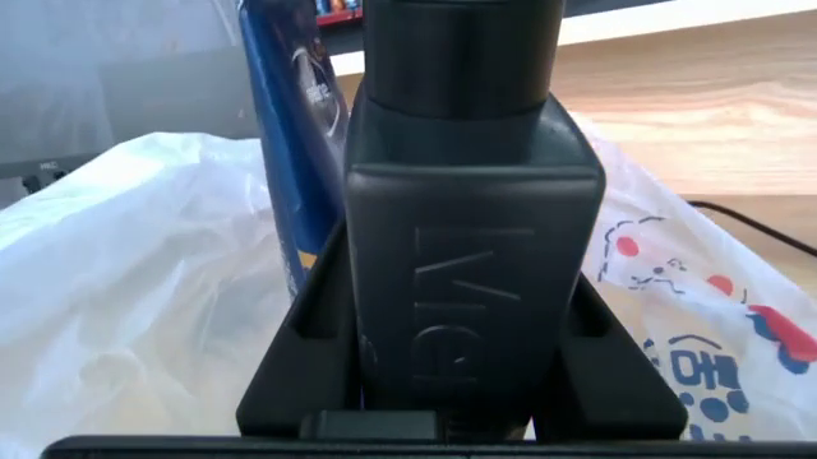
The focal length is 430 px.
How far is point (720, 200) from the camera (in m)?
0.394
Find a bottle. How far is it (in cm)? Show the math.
Location: (475, 172)
Endpoints: (346, 206), (598, 206)
Span in pixels = 598 − 346 = 252 px
Real span ≈ 3.4 cm
Depth = focal length × real span ÷ span in pixels = 430 × 3.4 ÷ 252 = 5.8 cm
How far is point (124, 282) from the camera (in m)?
0.172
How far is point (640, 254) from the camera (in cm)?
20.6
